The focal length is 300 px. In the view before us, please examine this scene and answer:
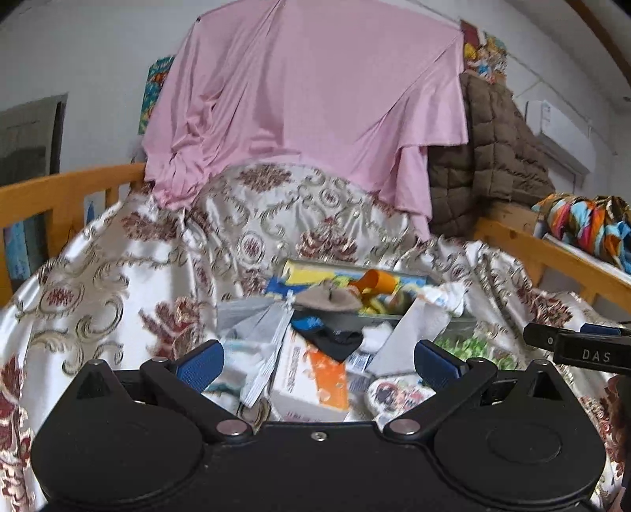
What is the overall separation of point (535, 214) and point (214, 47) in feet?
4.433

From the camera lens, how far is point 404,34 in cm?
102.8

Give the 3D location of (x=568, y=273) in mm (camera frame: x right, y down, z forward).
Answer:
(620, 3, 541)

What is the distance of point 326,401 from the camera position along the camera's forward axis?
26.3 cm

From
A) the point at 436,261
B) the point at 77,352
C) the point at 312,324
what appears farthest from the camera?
the point at 436,261

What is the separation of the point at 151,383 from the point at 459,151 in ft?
3.550

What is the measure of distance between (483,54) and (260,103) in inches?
50.51

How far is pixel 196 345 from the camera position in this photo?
0.292m

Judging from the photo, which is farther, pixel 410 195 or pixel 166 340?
pixel 410 195

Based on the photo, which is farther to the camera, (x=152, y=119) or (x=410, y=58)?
(x=410, y=58)

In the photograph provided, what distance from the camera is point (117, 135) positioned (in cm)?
98.9

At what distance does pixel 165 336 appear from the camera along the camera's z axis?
282mm

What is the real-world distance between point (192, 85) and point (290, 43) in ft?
1.469

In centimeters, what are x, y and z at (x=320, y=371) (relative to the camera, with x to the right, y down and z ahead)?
(0.1, 10.5, 30.2)

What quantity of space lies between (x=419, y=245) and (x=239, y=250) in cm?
56.4

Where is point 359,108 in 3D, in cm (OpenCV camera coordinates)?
(17.0, -69.5, 111.0)

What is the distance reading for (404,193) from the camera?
3.093ft

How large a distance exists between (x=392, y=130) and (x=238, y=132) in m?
0.627

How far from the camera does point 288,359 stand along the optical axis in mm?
301

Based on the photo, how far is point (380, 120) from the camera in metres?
1.143

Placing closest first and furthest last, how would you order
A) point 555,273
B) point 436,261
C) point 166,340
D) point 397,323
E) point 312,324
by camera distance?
point 166,340 < point 312,324 < point 397,323 < point 555,273 < point 436,261

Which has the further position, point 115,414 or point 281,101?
point 281,101

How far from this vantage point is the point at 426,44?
105.4cm
